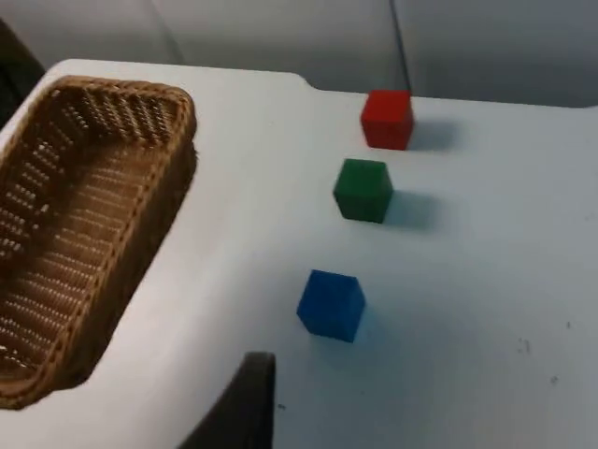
Prompt: how far between point (247, 325) and point (356, 126)
Use cm. Tell me briefly.
Response: That's roughly 30.3 cm.

Prompt: If I'm looking through this camera, how far away is point (204, 333)? Use cm. Tell me briefly.
Response: It's about 63.4 cm away.

Prompt: Need depth of point (247, 325) from the camera. Use cm. Tell me briefly.
Response: That's 62.4 cm.

Prompt: What distance separates point (58, 238) from the camera? Use cm. Tell me briefly.
Response: Depth: 56.0 cm.

Prompt: Is point (411, 134) more distant from the camera than 31 cm?
Response: Yes.

Prompt: What depth would a depth sensor at the camera report for point (356, 126)? Use cm. Tell me briefly.
Response: Point (356, 126) sits about 74.7 cm away.

Prompt: How far away does point (61, 412) sit from the point where this was shot? Use cm. Tell me briefly.
Response: Close to 63.0 cm.

Prompt: How far off is point (352, 263) from whoever took this picture? Use cm. Tell me briefly.
Response: Approximately 63.1 cm.

